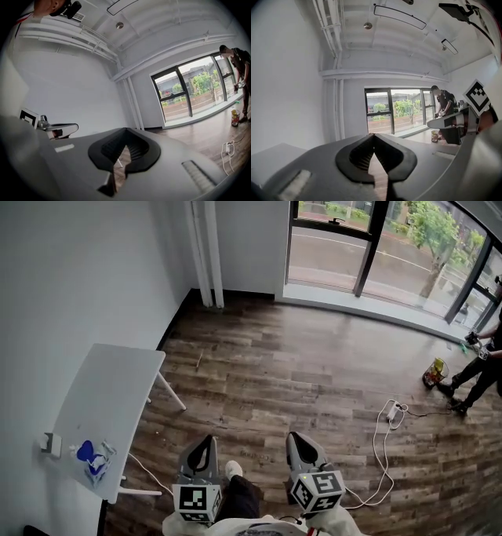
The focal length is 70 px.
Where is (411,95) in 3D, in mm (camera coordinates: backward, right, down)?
(-2567, 1446, -208)

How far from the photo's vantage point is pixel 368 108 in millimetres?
2050

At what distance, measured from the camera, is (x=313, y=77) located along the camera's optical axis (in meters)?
0.994

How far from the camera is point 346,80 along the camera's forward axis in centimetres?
174.2

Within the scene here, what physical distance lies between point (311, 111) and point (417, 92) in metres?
3.512

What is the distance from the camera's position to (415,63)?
7.663ft

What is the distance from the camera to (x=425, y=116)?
2593 mm

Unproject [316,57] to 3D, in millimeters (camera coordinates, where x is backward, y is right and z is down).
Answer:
(-1000, -1306, -960)

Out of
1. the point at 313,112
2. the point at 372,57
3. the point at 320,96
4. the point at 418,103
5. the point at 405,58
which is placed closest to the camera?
the point at 313,112

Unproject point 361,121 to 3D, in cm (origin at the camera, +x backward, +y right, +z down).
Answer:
(-172.9, -40.4, 57.3)

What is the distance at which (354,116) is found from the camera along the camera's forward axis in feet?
5.545

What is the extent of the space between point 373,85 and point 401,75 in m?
0.889

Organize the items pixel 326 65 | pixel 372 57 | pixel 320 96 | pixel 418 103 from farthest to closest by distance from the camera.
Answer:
1. pixel 418 103
2. pixel 372 57
3. pixel 326 65
4. pixel 320 96

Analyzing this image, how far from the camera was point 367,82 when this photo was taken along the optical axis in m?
1.917

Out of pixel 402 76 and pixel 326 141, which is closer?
pixel 326 141

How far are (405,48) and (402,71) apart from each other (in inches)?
53.35

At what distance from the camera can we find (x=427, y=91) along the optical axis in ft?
9.077

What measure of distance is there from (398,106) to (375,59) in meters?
1.786

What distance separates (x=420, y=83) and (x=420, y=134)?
1.999 meters

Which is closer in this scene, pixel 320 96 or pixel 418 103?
pixel 320 96

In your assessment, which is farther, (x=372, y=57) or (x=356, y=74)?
(x=372, y=57)

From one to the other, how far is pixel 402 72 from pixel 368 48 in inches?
55.31

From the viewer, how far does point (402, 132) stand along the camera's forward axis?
6.897ft
